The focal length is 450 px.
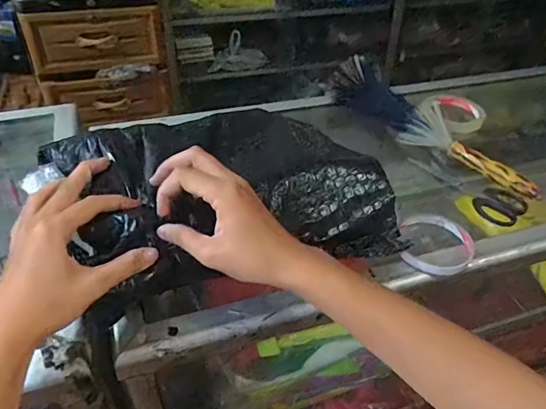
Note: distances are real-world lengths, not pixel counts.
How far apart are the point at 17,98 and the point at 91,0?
56.1 cm

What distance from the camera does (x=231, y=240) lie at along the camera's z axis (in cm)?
33.7

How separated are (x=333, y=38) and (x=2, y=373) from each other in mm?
1896

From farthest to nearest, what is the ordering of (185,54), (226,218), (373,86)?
(185,54) → (373,86) → (226,218)

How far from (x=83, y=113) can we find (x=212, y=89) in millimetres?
527

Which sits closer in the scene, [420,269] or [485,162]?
[420,269]

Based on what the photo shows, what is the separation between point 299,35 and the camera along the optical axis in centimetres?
186.1

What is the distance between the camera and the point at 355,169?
467mm

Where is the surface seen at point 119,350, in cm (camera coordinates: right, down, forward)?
(-13.1, 12.5, 38.8)

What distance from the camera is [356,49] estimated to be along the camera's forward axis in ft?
6.50

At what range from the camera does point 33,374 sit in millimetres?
341

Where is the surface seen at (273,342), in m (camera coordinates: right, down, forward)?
(0.000, 0.154, 0.508)

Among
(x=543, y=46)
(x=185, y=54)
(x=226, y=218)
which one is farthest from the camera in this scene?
(x=543, y=46)

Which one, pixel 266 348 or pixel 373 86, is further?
pixel 373 86

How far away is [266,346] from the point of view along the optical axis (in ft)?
1.67

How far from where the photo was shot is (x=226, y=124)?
48.1 cm

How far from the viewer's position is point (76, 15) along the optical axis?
142.5 cm

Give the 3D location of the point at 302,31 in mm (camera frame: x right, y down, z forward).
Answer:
(119, -704, 1850)

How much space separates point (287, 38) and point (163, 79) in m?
0.56

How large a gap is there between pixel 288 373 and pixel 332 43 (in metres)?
1.70

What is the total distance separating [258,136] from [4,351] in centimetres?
29.8

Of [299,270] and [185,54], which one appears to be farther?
[185,54]

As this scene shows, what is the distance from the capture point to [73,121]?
628mm
